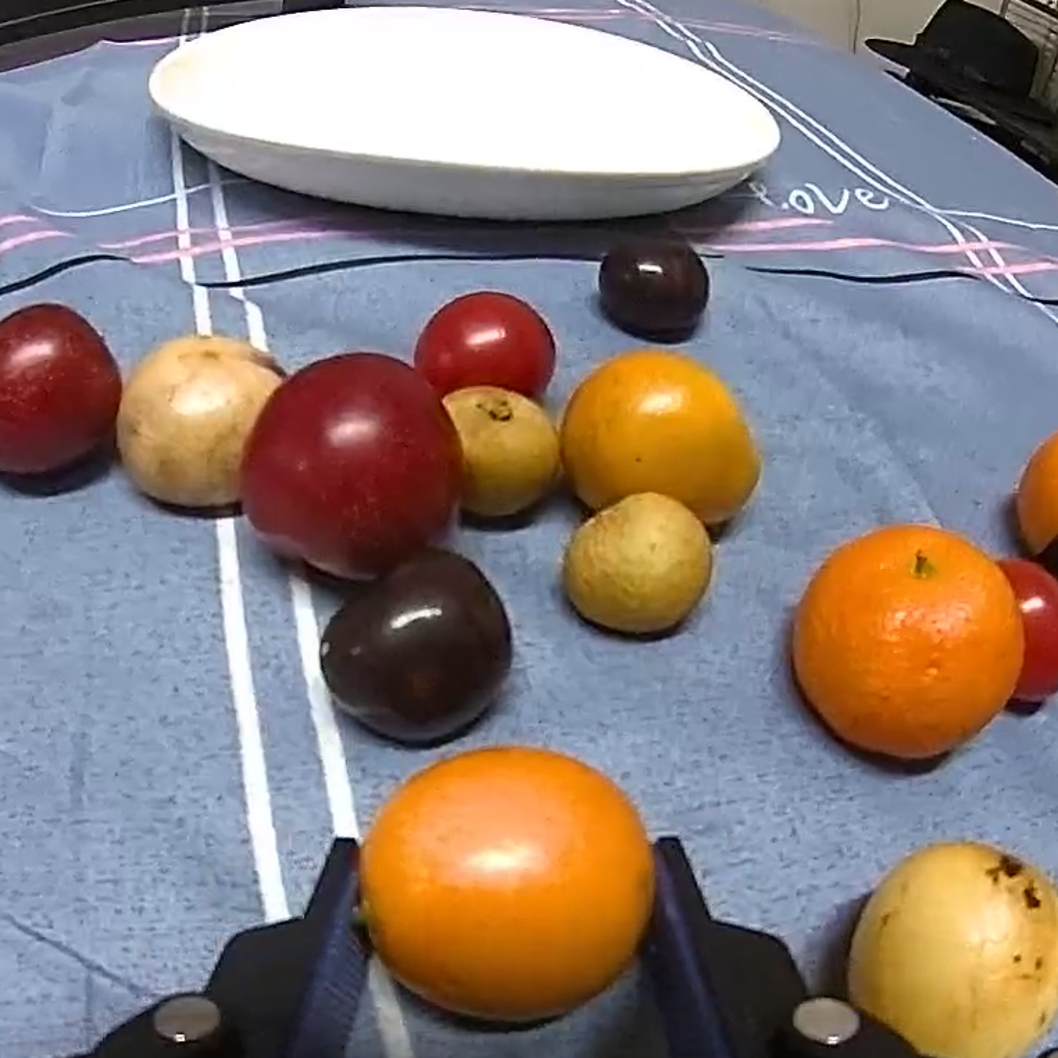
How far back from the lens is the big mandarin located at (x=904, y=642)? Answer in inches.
About 5.1 in

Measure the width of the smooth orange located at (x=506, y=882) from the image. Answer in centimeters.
About 3.7 cm

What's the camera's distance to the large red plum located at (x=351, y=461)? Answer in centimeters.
About 13.6 cm

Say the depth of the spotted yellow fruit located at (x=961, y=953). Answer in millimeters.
About 96 mm

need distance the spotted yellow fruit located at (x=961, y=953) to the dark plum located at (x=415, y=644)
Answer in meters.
About 0.091 m

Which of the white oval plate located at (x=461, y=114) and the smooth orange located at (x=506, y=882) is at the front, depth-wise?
The smooth orange

